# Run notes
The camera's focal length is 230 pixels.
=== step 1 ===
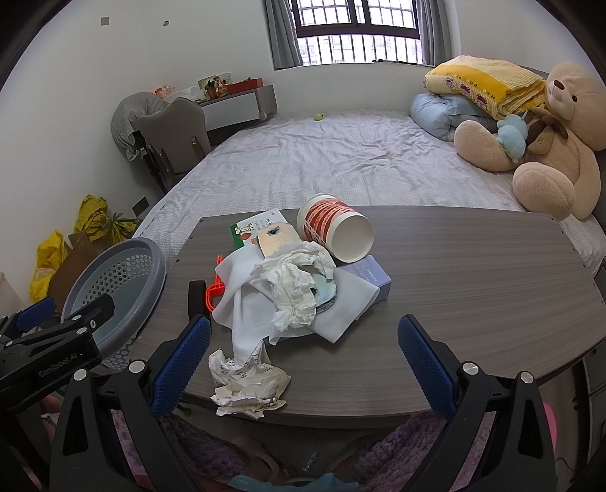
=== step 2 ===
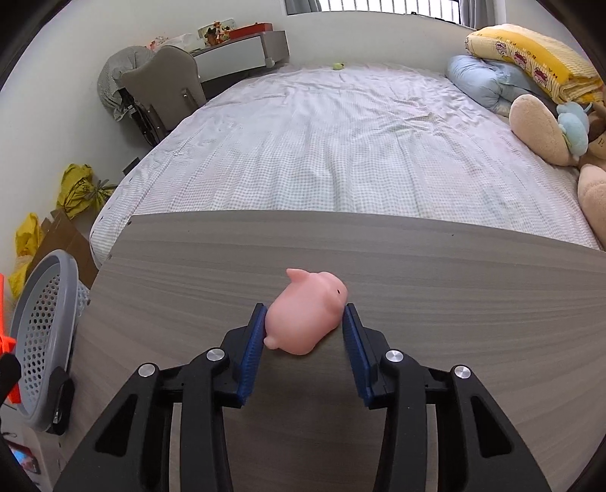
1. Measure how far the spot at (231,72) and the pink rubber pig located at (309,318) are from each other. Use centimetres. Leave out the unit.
135.0
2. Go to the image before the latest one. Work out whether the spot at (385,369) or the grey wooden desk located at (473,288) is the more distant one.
grey wooden desk located at (473,288)
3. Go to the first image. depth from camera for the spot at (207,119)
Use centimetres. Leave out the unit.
123.7
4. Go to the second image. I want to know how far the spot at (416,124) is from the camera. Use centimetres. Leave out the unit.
44.1
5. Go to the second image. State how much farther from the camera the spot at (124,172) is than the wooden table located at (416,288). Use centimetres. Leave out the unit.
101.0
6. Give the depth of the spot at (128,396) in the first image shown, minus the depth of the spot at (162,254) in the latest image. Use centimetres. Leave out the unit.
-13.0
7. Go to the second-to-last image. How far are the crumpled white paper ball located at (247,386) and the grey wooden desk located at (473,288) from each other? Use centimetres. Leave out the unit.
27.5
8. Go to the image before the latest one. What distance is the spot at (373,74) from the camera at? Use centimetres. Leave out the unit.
124.7
